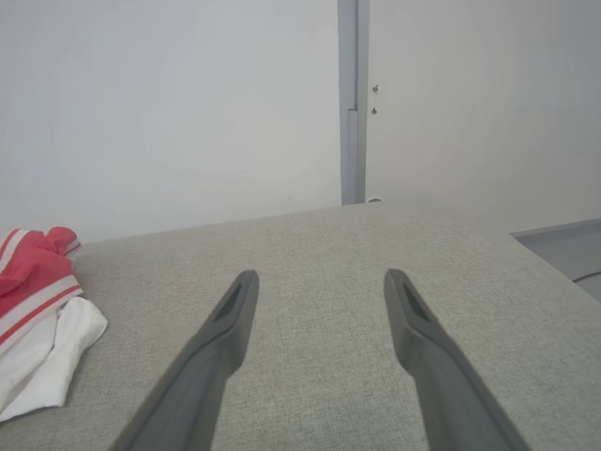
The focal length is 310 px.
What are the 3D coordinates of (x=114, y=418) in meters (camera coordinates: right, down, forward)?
(-0.114, 0.119, 0.191)

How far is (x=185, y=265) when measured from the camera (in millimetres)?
324

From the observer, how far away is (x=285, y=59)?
48.8cm

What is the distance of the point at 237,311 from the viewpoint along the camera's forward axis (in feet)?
0.318

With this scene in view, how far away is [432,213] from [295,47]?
1.090ft

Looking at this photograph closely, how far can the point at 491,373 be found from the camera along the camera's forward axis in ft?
0.660

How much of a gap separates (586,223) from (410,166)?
0.560 m

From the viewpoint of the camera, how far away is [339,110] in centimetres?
53.9

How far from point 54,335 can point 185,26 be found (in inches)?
16.84

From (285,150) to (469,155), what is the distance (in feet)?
1.259

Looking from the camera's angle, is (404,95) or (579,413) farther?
(404,95)

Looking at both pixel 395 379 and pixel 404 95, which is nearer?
pixel 395 379

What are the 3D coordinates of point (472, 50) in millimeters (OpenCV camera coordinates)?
(306, -313, 530)

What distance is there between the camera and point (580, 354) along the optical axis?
20.4cm

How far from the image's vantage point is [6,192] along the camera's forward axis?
1.614 feet

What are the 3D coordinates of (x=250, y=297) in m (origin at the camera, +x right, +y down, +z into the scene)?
(-0.017, 0.024, 0.105)

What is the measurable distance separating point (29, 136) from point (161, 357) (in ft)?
1.483

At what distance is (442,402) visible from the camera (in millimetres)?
63

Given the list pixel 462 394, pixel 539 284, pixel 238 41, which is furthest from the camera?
pixel 238 41

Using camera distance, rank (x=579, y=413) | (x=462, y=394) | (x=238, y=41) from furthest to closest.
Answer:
(x=238, y=41) → (x=579, y=413) → (x=462, y=394)

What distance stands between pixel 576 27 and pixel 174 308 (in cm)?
81.2

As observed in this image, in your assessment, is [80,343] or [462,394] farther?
[80,343]

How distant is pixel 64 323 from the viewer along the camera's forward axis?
229 millimetres
